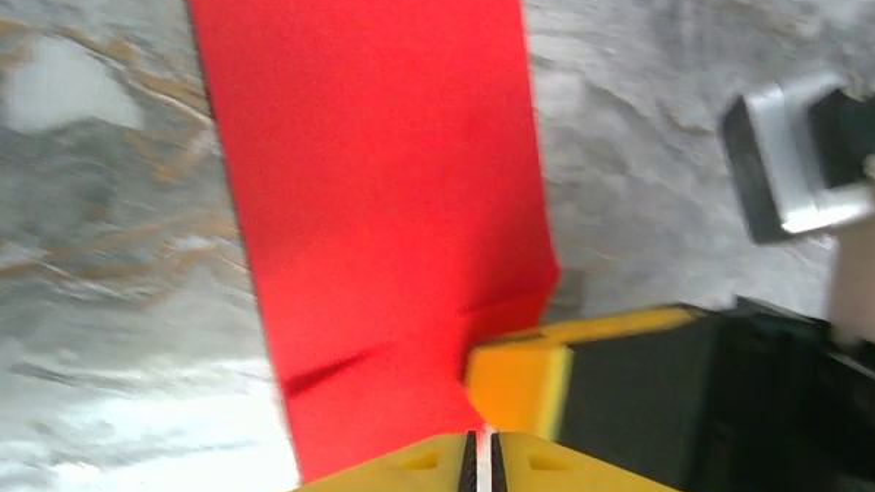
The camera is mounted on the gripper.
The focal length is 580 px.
<question>Does the end effector need a leftward or rightward shift to align with the red sheet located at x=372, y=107?</question>
<answer>left</answer>
<question>How far forward, along the gripper's axis, is the red sheet from the tips of the jaws? Answer in meters. A rough figure will do. Number only.</question>
<answer>0.08</answer>
<question>Using the camera on the wrist, should the hand be nudged up or down to point right at the red sheet?</question>
<answer>up</answer>
